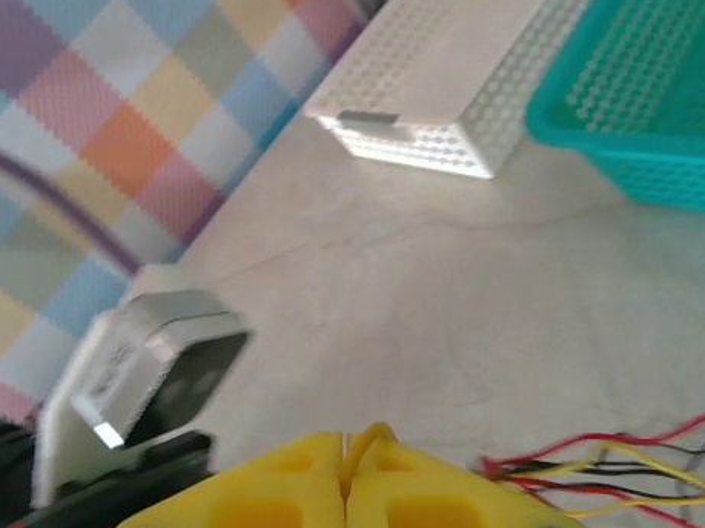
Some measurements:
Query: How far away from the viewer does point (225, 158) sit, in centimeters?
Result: 81.8cm
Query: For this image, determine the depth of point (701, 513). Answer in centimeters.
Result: 30.9cm
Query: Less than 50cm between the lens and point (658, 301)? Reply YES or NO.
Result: YES
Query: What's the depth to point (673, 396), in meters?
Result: 0.346m
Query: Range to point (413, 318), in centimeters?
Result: 48.4cm
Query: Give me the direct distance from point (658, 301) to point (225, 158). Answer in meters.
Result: 0.593m
